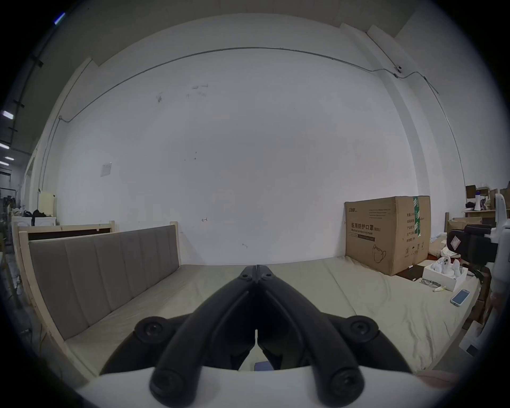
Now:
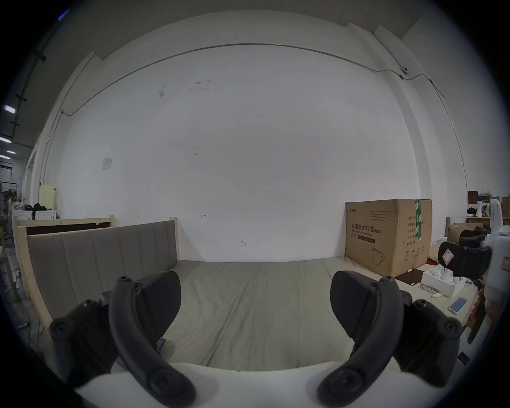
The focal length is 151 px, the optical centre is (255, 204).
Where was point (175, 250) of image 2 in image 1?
[176, 254]
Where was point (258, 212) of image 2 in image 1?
[259, 214]
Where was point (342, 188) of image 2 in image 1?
[340, 188]
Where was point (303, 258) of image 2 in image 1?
[304, 259]
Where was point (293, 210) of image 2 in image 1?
[293, 212]
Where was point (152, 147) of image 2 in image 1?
[151, 152]
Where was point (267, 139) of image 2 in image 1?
[265, 142]
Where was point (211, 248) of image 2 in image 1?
[212, 252]
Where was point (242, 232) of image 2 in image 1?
[243, 235]
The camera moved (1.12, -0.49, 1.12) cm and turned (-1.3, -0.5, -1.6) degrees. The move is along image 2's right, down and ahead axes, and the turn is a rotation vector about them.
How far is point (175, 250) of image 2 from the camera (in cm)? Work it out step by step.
In image 1: (176, 254)
Lens distortion: too large to triangulate
Depth ≈ 110.6 cm
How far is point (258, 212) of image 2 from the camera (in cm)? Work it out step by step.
In image 1: (259, 214)
Lens distortion: small
With the camera's turn undone = (259, 214) rotated by (1.3, 0.5, 1.6) degrees = (260, 211)
Shift in x = 260 − 258 = 2 px, too small to triangulate
Depth ≈ 121.3 cm
